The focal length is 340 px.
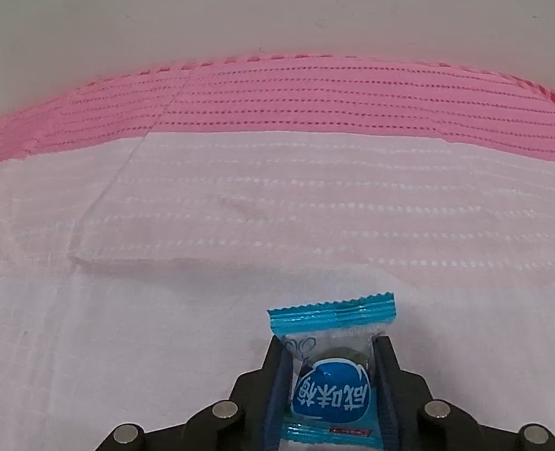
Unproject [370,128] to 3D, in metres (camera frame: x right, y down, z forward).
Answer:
(0.067, -0.073, 0.236)

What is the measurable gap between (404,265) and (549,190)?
0.155 meters

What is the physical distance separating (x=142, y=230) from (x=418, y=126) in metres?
0.211

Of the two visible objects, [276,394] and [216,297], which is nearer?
[276,394]

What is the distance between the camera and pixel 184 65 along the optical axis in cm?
34.4

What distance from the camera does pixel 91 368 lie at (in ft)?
0.400

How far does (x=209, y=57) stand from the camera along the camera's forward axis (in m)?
0.340

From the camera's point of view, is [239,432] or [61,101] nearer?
[239,432]

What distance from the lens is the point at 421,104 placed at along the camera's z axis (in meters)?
0.270

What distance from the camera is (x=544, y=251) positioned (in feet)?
0.493

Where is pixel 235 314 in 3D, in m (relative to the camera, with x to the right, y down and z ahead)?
(-0.018, 0.037, 0.138)

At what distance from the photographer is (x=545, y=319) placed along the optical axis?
4.77 inches

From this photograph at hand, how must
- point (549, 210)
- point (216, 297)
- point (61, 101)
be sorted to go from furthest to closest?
point (61, 101)
point (549, 210)
point (216, 297)

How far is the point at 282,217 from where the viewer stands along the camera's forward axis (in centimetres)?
17.6

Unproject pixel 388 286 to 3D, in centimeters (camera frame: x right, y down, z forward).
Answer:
(4.9, 2.7, 14.2)

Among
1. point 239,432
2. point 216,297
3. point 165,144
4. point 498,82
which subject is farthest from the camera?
point 498,82

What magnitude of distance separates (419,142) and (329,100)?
86mm

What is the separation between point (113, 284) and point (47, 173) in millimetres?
154

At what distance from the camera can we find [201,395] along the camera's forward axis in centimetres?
11.4

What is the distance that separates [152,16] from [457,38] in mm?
339

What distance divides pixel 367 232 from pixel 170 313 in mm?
103

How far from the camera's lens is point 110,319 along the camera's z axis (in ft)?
0.456
